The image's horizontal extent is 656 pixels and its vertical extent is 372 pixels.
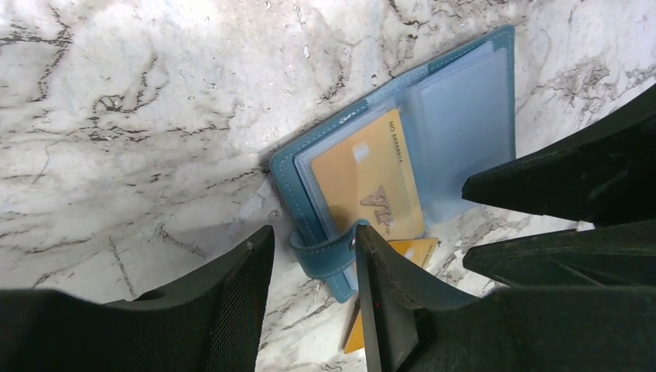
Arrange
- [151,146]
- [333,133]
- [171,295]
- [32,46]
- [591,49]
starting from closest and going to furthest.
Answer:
[171,295] → [32,46] → [151,146] → [333,133] → [591,49]

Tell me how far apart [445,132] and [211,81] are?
124 mm

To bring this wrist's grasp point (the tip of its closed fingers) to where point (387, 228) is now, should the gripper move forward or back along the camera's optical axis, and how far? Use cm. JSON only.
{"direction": "forward", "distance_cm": 4.3}

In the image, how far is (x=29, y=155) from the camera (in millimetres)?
103

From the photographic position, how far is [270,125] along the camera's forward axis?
0.144 meters

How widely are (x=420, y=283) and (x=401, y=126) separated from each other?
106mm

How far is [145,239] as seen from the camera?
13.0 cm

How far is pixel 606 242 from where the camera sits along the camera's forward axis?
0.128 meters

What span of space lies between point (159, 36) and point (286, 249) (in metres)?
0.106

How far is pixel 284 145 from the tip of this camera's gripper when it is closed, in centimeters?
4.1

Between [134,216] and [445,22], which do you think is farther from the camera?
[445,22]

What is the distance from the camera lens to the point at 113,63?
108 mm

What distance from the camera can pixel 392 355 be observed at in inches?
2.75

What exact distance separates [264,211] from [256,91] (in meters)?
0.054

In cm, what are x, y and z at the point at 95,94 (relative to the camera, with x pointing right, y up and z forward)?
(-7.7, 3.1, 10.8)

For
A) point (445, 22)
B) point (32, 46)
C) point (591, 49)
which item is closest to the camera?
point (32, 46)

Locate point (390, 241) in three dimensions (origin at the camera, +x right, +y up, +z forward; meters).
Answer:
(0.035, -0.030, 0.197)

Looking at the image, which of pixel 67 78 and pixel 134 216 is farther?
pixel 134 216

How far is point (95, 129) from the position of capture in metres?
0.111

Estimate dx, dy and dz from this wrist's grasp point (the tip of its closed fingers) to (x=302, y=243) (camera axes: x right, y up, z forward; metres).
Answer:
(-0.007, -0.008, 0.017)

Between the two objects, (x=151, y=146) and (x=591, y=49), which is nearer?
(x=151, y=146)

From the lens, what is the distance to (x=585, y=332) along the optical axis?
3.1cm

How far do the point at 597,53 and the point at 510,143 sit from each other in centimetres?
16.6

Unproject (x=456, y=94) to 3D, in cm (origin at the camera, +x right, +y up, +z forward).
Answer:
(6.7, 5.1, 17.9)

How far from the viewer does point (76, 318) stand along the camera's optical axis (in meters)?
0.036

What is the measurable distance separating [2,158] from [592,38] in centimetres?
38.2

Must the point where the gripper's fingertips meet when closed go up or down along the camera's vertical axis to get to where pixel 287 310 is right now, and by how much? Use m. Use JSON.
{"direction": "down", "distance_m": 0.047}
